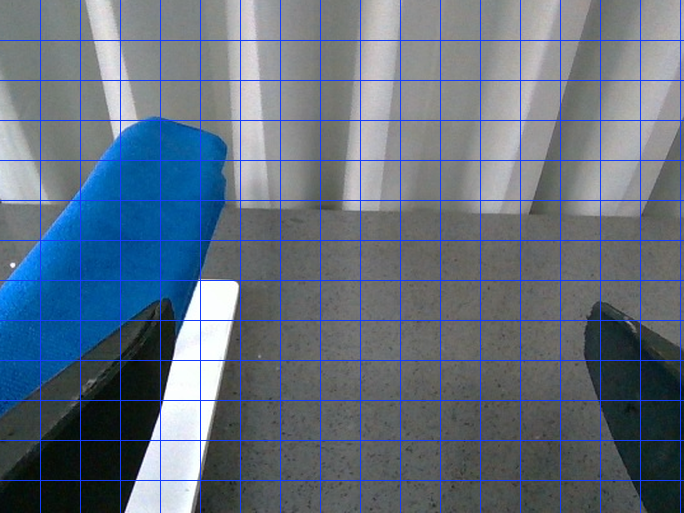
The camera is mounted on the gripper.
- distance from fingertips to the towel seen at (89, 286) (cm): 20.8
